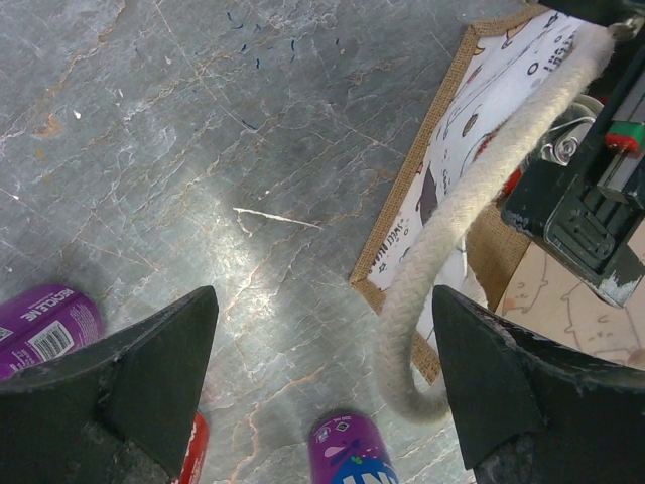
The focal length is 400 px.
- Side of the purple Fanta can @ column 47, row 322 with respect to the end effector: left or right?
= left
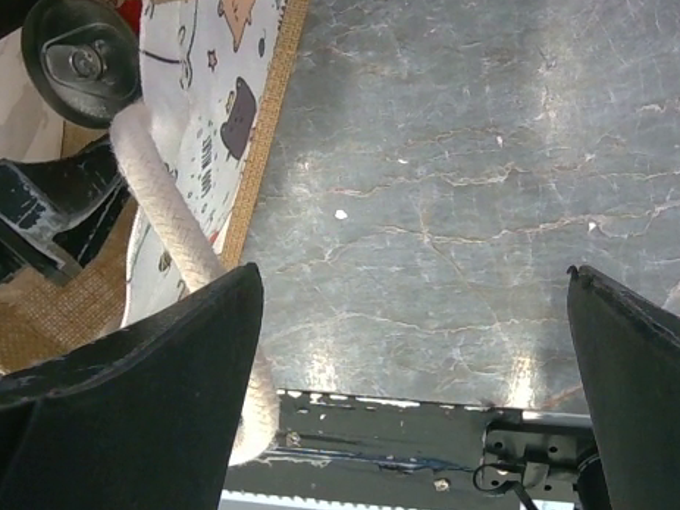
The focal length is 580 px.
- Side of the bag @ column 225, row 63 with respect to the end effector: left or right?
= left
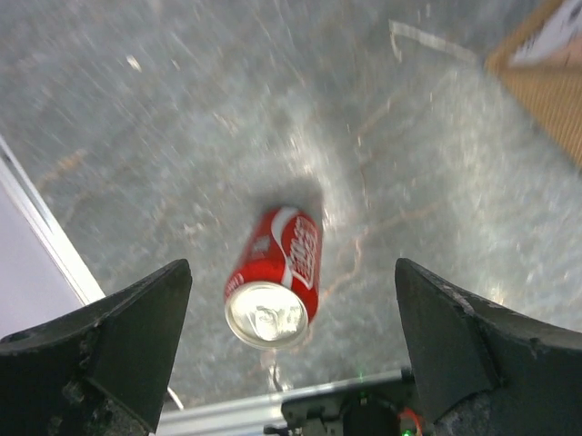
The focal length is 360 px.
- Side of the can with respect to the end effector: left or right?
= left
